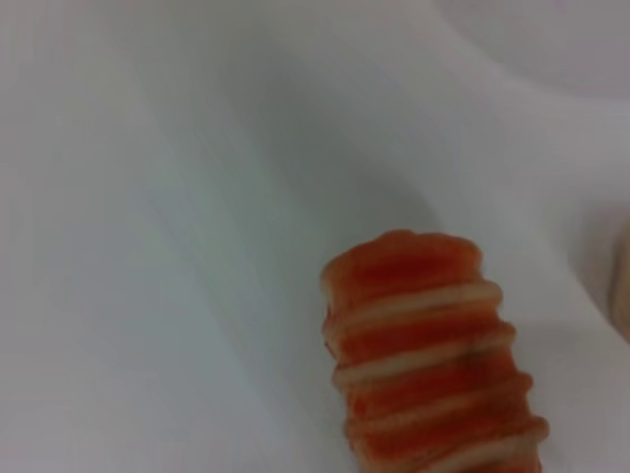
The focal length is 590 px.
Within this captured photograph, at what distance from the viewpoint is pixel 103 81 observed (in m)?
0.241

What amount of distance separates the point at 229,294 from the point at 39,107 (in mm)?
105

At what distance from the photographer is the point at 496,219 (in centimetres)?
24.2

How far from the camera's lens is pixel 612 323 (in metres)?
0.233

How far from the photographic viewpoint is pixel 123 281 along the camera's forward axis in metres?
0.220

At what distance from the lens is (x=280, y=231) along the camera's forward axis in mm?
231

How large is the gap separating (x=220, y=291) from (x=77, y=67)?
0.108 meters

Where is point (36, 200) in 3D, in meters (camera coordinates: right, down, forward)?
(-0.107, -0.014, 0.225)

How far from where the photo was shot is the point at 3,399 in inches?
8.09

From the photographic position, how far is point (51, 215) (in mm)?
224

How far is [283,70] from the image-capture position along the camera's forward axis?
0.250 m

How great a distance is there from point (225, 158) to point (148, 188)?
32 millimetres

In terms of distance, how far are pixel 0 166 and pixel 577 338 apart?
22.9 centimetres

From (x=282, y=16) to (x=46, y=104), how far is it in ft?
0.336

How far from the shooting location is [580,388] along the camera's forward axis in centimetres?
22.6

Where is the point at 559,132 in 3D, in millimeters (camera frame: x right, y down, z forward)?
(101, -45, 254)

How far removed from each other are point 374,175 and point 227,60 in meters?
0.078

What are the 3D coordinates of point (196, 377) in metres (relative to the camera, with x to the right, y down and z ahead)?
(-0.045, 0.050, 0.214)
